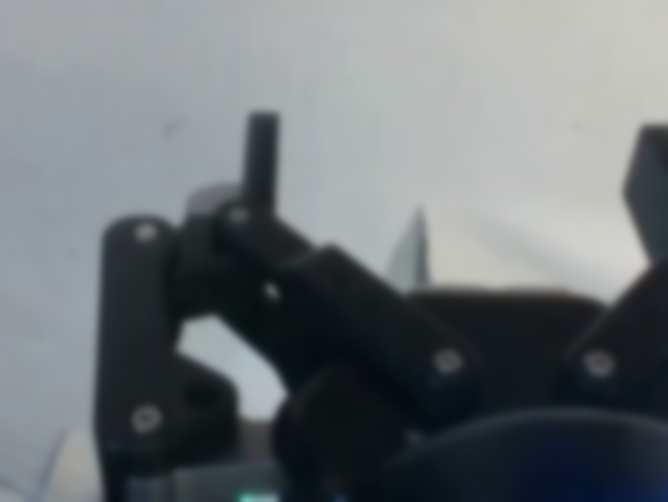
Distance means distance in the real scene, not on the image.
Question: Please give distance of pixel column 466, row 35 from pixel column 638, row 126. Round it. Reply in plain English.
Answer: The direct distance between pixel column 466, row 35 and pixel column 638, row 126 works out to 0.11 metres.

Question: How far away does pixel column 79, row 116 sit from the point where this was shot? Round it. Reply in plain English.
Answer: Pixel column 79, row 116 appears at a camera distance of 0.58 metres.

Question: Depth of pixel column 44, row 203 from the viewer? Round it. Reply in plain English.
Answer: Relative to the camera, pixel column 44, row 203 sits at a depth of 0.62 metres.

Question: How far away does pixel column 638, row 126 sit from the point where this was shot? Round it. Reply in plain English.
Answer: The camera sees pixel column 638, row 126 at a depth of 0.57 metres.

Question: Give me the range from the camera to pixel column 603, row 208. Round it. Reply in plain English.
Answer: The estimated depth of pixel column 603, row 208 from the camera is 0.61 metres.

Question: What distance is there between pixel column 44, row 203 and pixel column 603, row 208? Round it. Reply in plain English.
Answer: Measured in 3D, the distance from pixel column 44, row 203 to pixel column 603, row 208 is 0.34 metres.

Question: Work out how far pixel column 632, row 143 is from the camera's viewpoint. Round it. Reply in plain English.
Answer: The distance from the camera to pixel column 632, row 143 is 0.58 metres.

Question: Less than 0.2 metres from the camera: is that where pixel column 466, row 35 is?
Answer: Nope

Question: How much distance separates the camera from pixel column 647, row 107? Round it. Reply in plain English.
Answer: The camera sees pixel column 647, row 107 at a depth of 0.56 metres.

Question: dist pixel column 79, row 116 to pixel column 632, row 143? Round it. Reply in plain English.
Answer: The distance from pixel column 79, row 116 to pixel column 632, row 143 is 0.31 metres.

